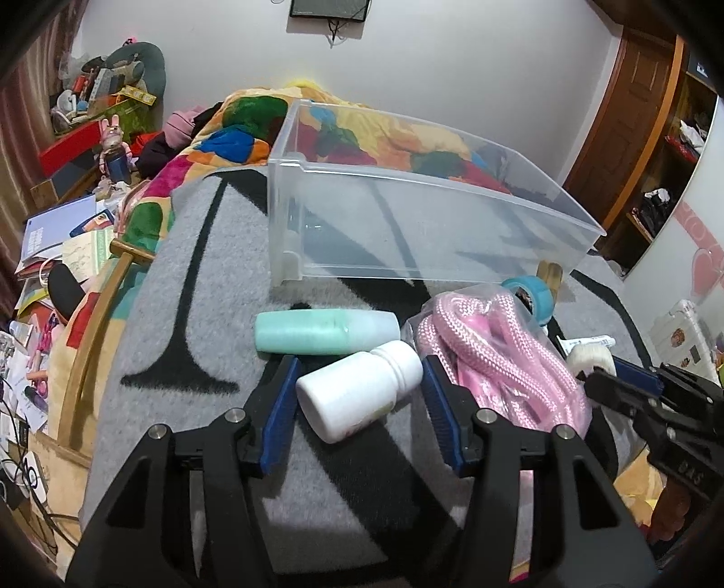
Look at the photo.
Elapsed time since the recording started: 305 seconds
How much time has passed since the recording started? 305 seconds have passed since the recording started.
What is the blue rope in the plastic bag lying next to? The rope in the plastic bag is pink, not blue, and it lies beside the white bottle.
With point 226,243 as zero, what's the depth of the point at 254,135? 371mm
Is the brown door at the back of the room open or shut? The brown door looks shut.
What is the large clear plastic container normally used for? It is normally used for storing and carrying things.
